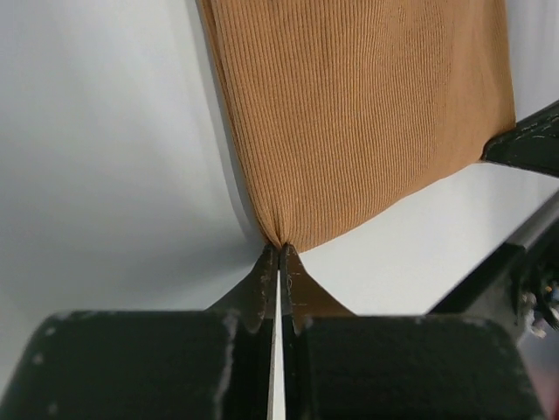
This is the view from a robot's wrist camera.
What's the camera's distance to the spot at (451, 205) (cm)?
Roughly 24.6 centimetres.
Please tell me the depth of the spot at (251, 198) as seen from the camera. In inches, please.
Close to 5.4 inches.
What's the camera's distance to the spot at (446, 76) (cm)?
The depth is 18.8 centimetres.
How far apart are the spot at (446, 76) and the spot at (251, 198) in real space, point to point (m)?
Estimated: 0.134 metres.
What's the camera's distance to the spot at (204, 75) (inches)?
I'd estimate 4.7 inches.
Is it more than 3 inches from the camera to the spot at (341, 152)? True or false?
True.
